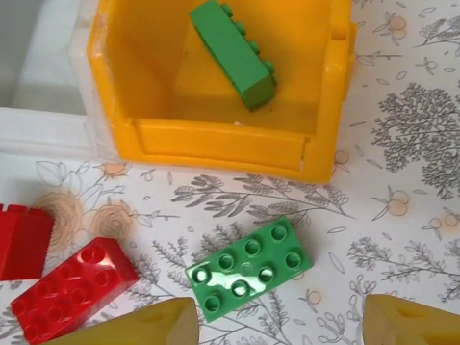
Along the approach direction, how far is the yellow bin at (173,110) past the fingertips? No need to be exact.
Looks like 17 cm.
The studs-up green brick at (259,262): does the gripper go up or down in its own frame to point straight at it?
The gripper should go down.
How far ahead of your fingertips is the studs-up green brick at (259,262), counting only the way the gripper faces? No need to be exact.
9 cm from the fingertips.
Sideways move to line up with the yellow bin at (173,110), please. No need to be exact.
Just about 7 cm left.
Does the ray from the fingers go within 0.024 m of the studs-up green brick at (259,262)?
no
